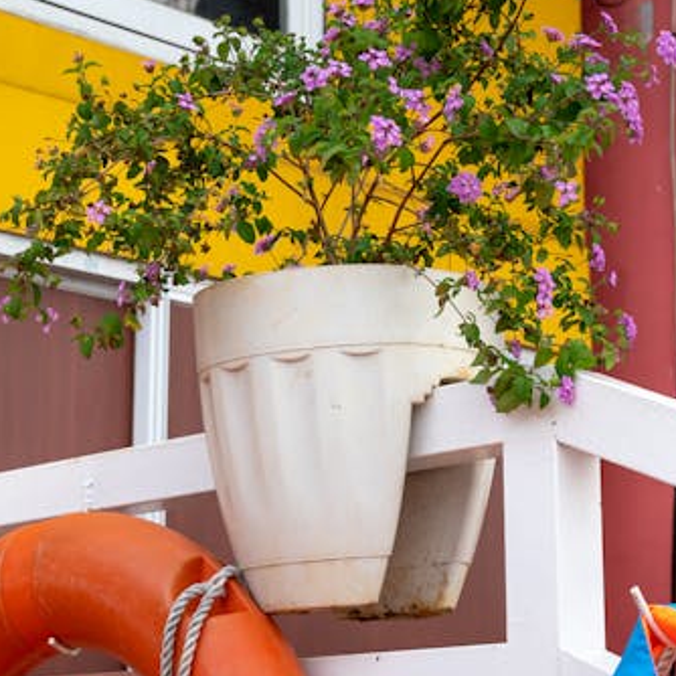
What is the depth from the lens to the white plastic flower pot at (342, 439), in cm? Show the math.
Edges: (344, 264), (344, 614)
Real span across the view ≈ 33.8 cm
Span in pixels = 614 - 264 = 350 px
Focal length ≈ 1830 px
Depth = focal length * real span / span in pixels = 1830 * 33.8 / 350 = 176.7 cm
